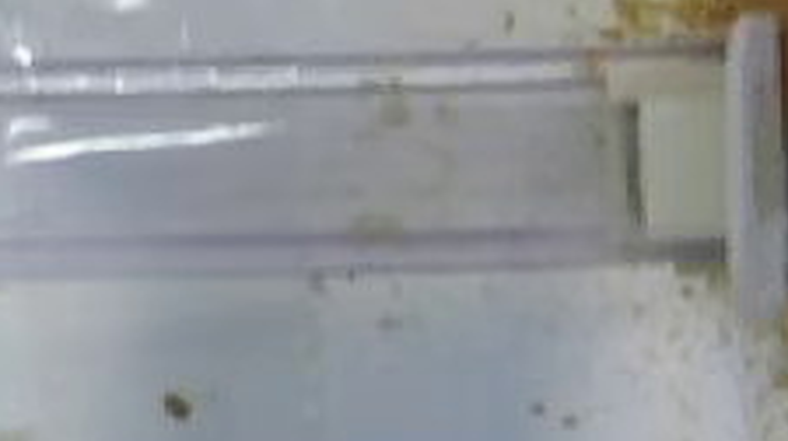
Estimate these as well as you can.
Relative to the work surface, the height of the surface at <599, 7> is 0.0 centimetres.
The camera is 26.4 centimetres above the work surface.
